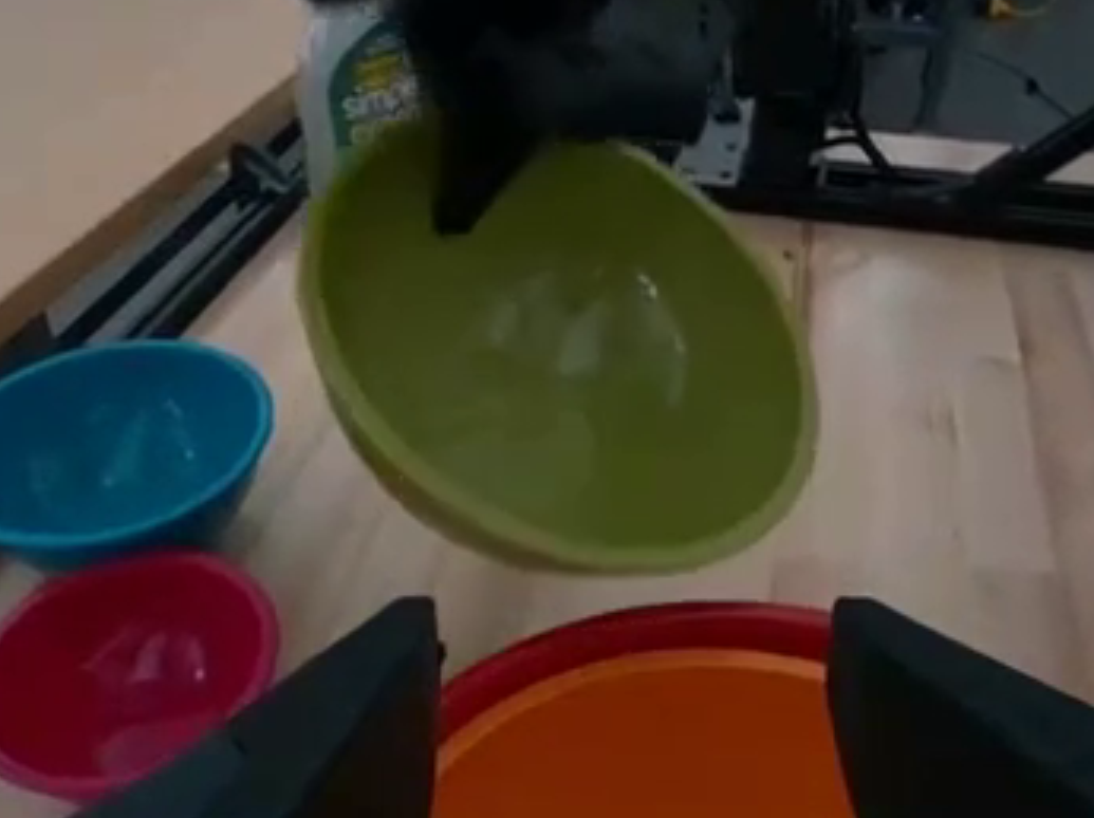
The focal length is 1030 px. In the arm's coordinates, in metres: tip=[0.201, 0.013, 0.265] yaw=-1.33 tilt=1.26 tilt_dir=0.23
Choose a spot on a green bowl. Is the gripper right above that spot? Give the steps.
Green bowl: pixel (566, 363)
Where the gripper would land: below the image
Error right in the image ≈ -0.005 m
Error up in the image ≈ 0.258 m
Image right, in the arm's axes = (cos(yaw), sin(yaw)) = (cos(-1.33), sin(-1.33)) = (0.238, -0.971)
Image up, in the arm's axes = (-sin(yaw), cos(yaw)) = (0.971, 0.238)
Move = error right × image right + error up × image up = -0.005 × (0.238, -0.971) + 0.258 × (0.971, 0.238) = (0.249, 0.066) m
Target = tip + move = (0.201, 0.013) + (0.249, 0.066) = (0.450, 0.079) m
Length of the move = √(0.249² + 0.066²) = 0.258 m
Lined up (within 0.02 m)? 0.258 ≥ 0.02, so no
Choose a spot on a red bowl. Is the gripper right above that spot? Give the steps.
Red bowl: pixel (122, 667)
Where the gripper would land: below the image
Error right in the image ≈ -0.189 m
Error up in the image ≈ 0.218 m
Image right, in the arm's axes = (cos(yaw), sin(yaw)) = (cos(-1.33), sin(-1.33)) = (0.238, -0.971)
Image up, in the arm's axes = (-sin(yaw), cos(yaw)) = (0.971, 0.238)
Move = error right × image right + error up × image up = -0.189 × (0.238, -0.971) + 0.218 × (0.971, 0.238) = (0.167, 0.235) m
Target = tip + move = (0.201, 0.013) + (0.167, 0.235) = (0.368, 0.248) m
Length of the move = √(0.167² + 0.235²) = 0.288 m
Lined up (within 0.02 m)? 0.288 ≥ 0.02, so no
